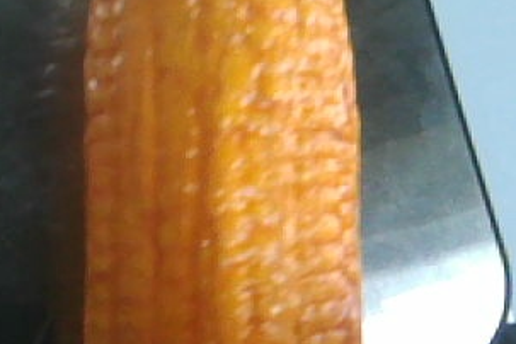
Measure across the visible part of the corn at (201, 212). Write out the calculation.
Real span ≈ 4.1 cm
Edges: (87, 212), (358, 212)
Span in the image = 358 - 87 = 271 px
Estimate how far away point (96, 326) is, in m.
0.124
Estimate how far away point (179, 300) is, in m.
0.116
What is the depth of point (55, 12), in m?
0.155
